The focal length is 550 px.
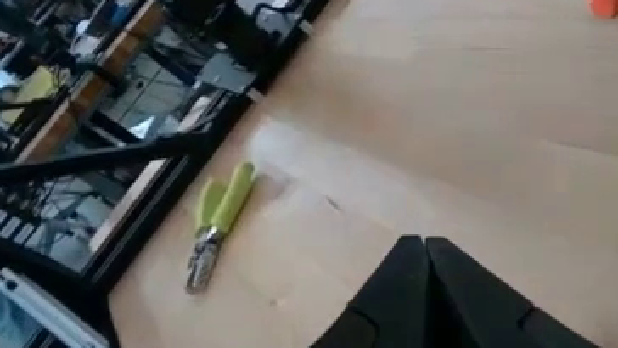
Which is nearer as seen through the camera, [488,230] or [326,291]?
[488,230]

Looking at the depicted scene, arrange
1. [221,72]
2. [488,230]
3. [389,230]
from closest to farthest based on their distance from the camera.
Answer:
[488,230] < [389,230] < [221,72]

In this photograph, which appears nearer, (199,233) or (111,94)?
(199,233)

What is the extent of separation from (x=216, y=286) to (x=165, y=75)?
9.584ft

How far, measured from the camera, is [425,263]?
89 mm

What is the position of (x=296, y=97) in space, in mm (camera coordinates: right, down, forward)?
(-12, -84, 613)

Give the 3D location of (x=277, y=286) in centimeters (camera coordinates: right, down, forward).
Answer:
(-2.3, 8.7, 43.7)

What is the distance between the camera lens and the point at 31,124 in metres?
1.94

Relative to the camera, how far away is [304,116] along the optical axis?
0.57 metres

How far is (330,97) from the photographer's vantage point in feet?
1.82

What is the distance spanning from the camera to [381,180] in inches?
16.42

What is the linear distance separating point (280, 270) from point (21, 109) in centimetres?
179.0

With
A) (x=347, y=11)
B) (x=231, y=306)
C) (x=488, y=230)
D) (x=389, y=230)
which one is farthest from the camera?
(x=347, y=11)

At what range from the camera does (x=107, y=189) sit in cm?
194.9

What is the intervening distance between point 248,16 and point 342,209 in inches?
13.83

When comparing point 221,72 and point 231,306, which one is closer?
point 231,306

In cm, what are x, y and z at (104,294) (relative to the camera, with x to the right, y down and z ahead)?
(-23.7, 14.1, 68.0)

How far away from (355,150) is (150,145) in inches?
11.65

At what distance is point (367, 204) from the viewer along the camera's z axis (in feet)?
1.36

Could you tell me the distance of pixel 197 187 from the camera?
66.7 cm

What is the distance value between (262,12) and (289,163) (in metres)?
0.26

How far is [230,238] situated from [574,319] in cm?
35.6

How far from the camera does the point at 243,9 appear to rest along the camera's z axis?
2.372 ft
